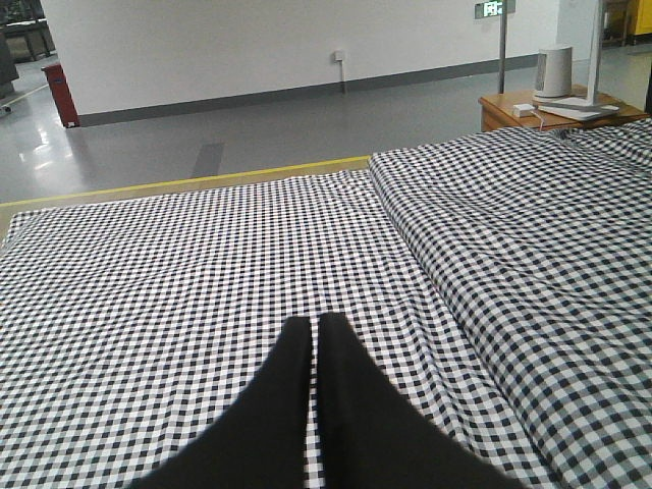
What distance is there between the spot at (563, 83) and the spot at (331, 51) (mm)?
Answer: The spot at (331, 51) lies at a distance from the spot at (563, 83) of about 2998 mm.
What's the z-distance of the spot at (370, 347) from the camera (mm)?
Answer: Relative to the camera, the spot at (370, 347) sits at a depth of 778 mm.
Is the spot at (331, 51) farther from the camera than the spot at (552, 131), or is it the other way around?
Answer: Measured from the camera, the farther of the spot at (331, 51) and the spot at (552, 131) is the spot at (331, 51).
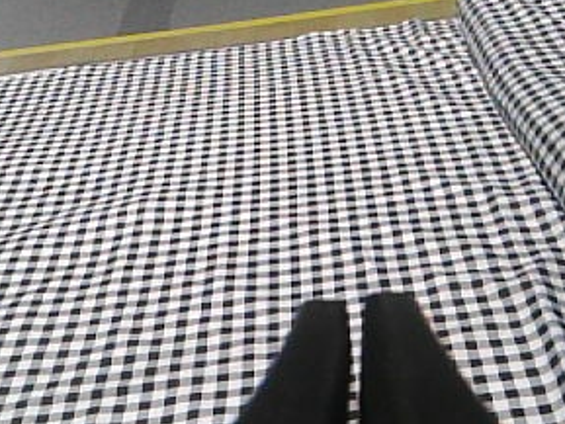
What distance is there between the spot at (53, 139) and the spot at (429, 90) (mm)?
Answer: The spot at (429, 90) lies at a distance from the spot at (53, 139) of about 486 mm.
What's the z-distance of the spot at (229, 411) from the camera (mm)?
Answer: Relative to the camera, the spot at (229, 411) sits at a depth of 779 mm.
Is the spot at (53, 139) farther from the camera than the spot at (478, 378), or is it the other way around?
Answer: Measured from the camera, the farther of the spot at (53, 139) and the spot at (478, 378) is the spot at (53, 139).
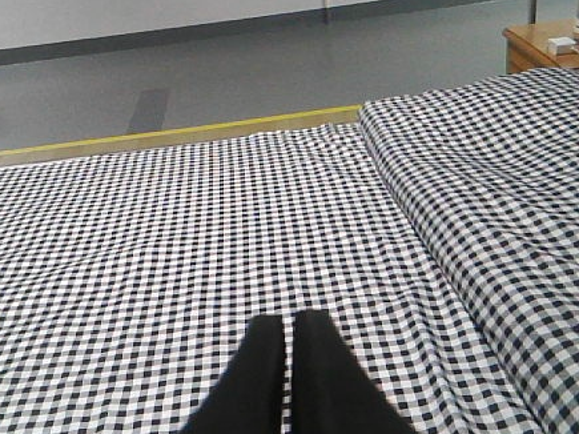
What distance is there between the spot at (163, 252) and the spot at (276, 244) (mm)?
Answer: The spot at (276, 244) lies at a distance from the spot at (163, 252) of about 182 mm.
What's the z-distance of the spot at (163, 252) from the camera (mm)?
Answer: Relative to the camera, the spot at (163, 252) sits at a depth of 1053 mm.
Is the spot at (95, 336) farther from the camera than the spot at (365, 222), or is it the other way around?
Answer: Measured from the camera, the farther of the spot at (95, 336) and the spot at (365, 222) is the spot at (365, 222).
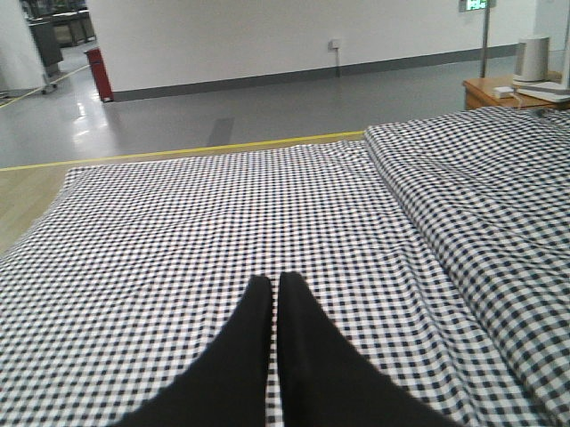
What distance is there between the spot at (247, 124) and the spot at (80, 323) (mm)?
Answer: The spot at (80, 323) lies at a distance from the spot at (247, 124) of about 2857 mm.
What's the z-distance of the spot at (448, 152) from the camera (mm)?
Answer: Relative to the camera, the spot at (448, 152) sits at a depth of 1165 mm.
Is the spot at (80, 323) farther from the camera than the spot at (427, 132), or is it the other way around?
Answer: Measured from the camera, the farther of the spot at (80, 323) and the spot at (427, 132) is the spot at (427, 132).
